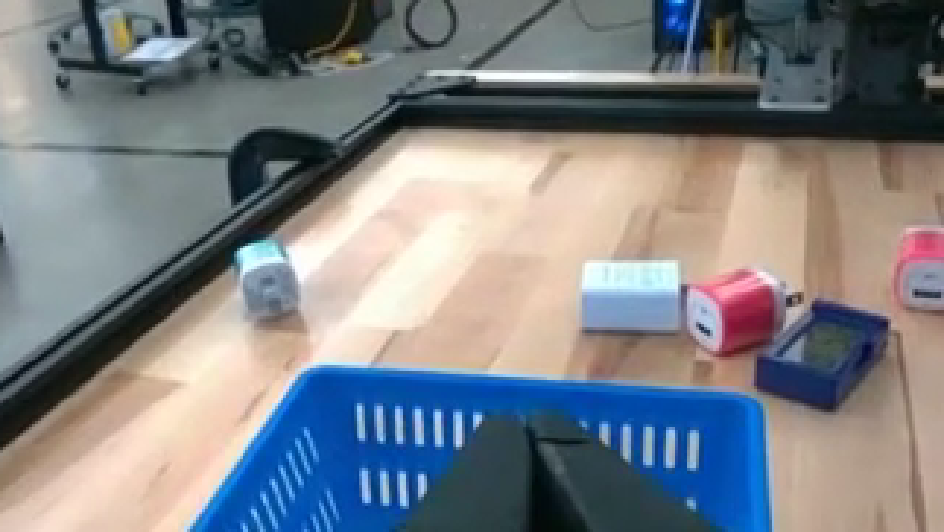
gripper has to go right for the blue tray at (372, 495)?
Nope.
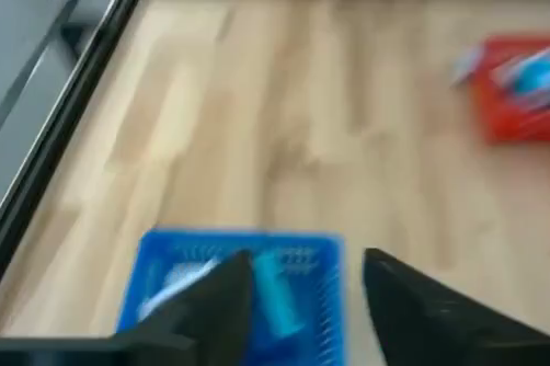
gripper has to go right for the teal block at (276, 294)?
Nope.
